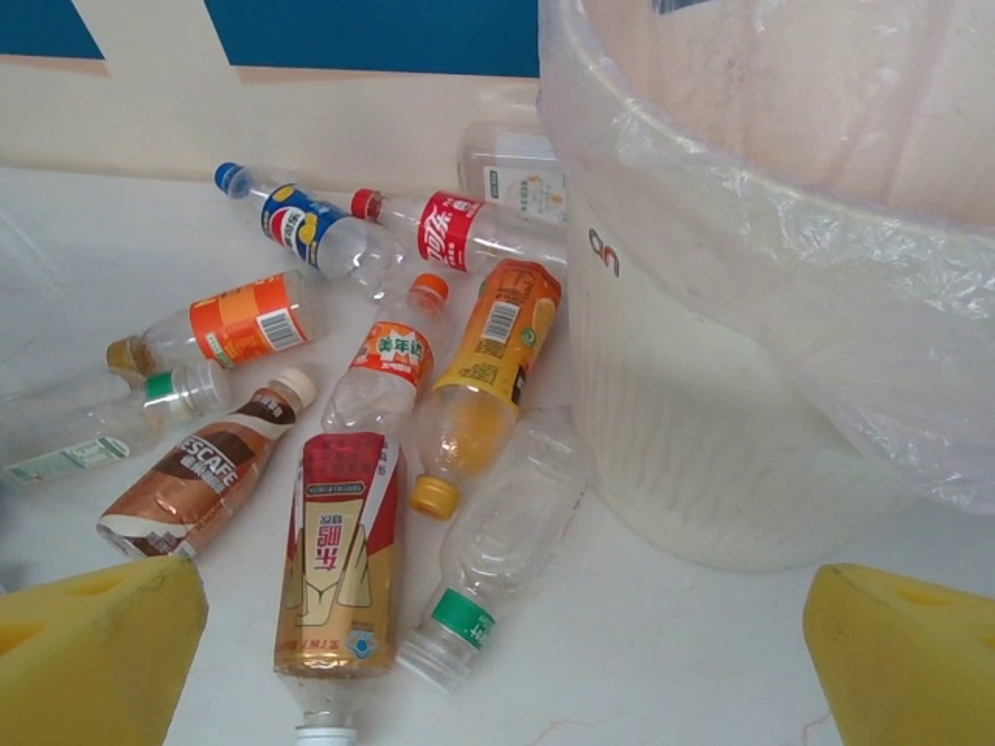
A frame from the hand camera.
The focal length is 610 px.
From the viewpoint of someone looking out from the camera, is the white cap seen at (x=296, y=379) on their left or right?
left
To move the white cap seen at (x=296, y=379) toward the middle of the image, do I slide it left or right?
right
